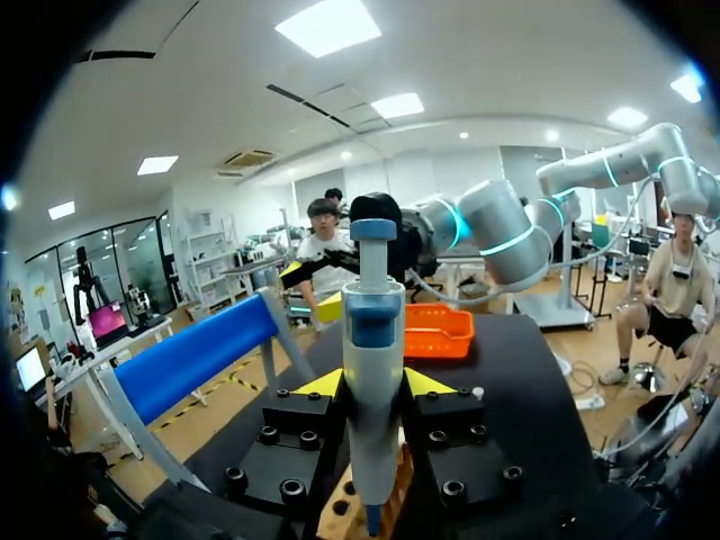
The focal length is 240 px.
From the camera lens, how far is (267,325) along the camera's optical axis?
33.9cm

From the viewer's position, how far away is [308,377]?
0.375 meters

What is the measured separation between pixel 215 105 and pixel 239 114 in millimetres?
406

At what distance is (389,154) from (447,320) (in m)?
5.082

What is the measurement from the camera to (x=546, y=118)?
2319 millimetres

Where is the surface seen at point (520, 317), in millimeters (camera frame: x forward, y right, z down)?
(668, 489, 120)

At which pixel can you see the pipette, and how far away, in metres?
[374,359], 0.088 metres

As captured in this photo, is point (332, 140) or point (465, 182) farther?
point (465, 182)

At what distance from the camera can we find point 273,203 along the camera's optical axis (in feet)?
18.615

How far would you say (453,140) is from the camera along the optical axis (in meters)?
3.913

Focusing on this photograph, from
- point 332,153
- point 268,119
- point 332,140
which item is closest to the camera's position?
point 268,119

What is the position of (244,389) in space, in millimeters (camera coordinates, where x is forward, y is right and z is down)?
(1601, -1026, 883)

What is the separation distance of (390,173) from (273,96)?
361.0 centimetres

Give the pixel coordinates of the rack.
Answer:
(357, 512)

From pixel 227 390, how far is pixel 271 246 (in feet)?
5.821

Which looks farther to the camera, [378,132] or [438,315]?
[378,132]

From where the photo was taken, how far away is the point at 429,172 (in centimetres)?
476.2

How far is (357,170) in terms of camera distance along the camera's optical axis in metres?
5.401

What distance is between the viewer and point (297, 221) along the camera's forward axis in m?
6.358
